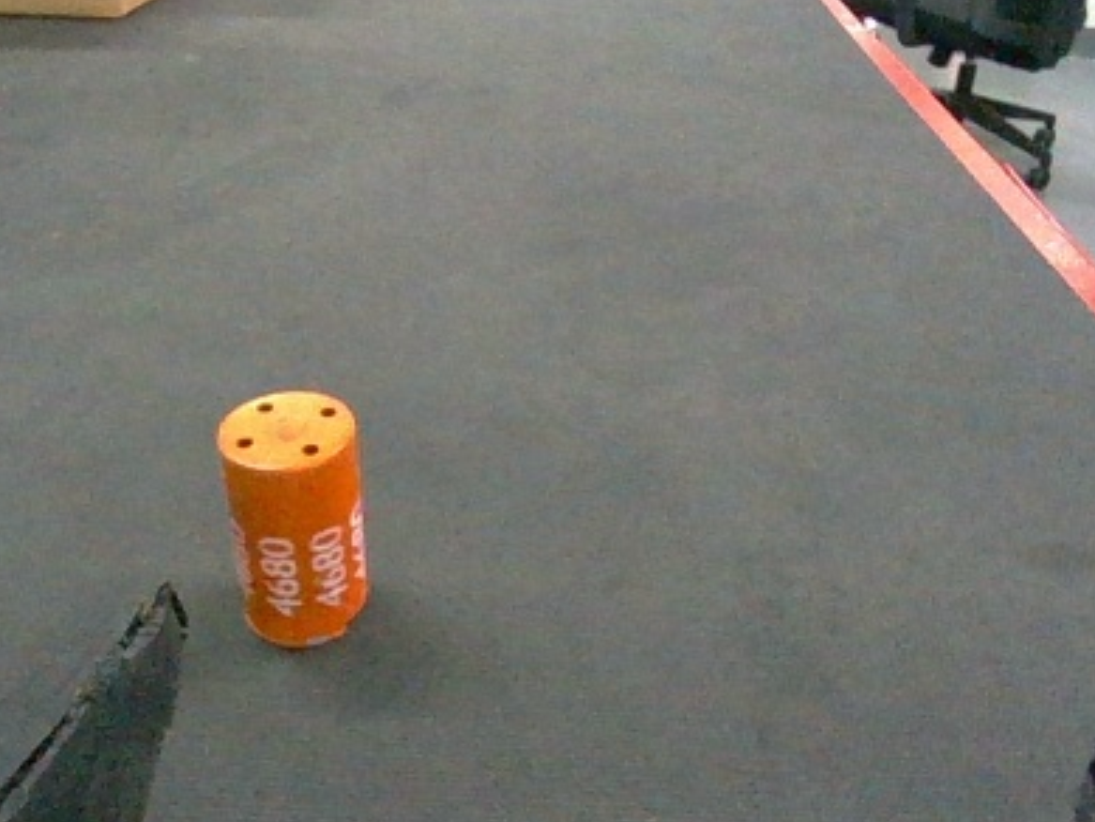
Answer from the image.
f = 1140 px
Question: Width across the orange cap, please.
A: 2.1 cm
B: 4.3 cm
C: 8.9 cm
Answer: B

Question: Length of the orange cap?
A: 8.9 cm
B: 12.9 cm
Answer: A

